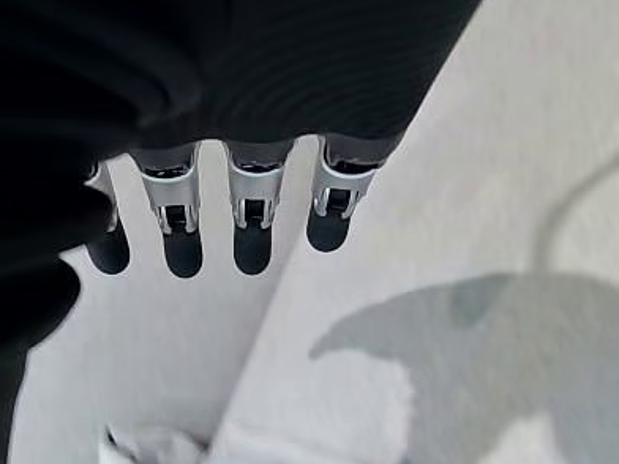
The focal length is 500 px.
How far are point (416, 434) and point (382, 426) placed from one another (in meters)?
0.020

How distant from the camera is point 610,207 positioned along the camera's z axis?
10.25 inches

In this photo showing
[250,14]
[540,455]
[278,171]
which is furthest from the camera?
[540,455]

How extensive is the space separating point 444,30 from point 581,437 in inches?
7.74

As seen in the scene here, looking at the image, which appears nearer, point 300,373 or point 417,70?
point 417,70

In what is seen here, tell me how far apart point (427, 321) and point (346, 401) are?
6.4 cm

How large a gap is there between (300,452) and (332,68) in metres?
0.254

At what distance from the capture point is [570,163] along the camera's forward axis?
0.286 metres

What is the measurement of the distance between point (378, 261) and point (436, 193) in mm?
54

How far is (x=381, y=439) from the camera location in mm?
257

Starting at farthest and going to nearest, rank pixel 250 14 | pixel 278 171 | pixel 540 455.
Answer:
1. pixel 540 455
2. pixel 278 171
3. pixel 250 14

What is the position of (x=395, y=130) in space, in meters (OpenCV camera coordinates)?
(0.014, -0.017, 0.093)

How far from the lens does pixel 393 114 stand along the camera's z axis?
88mm

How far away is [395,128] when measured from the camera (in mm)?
93

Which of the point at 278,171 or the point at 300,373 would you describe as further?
the point at 300,373

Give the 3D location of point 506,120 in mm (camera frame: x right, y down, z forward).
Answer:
(113, -64, 326)

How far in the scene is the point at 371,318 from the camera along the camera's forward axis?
1.007 ft

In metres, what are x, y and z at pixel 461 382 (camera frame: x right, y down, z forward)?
(0.074, 0.074, 0.251)

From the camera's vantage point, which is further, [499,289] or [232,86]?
[499,289]

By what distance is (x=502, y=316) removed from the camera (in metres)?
0.262

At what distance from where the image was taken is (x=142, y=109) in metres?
0.069

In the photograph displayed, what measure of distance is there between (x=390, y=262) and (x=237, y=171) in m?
0.210

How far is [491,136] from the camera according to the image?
32.6cm
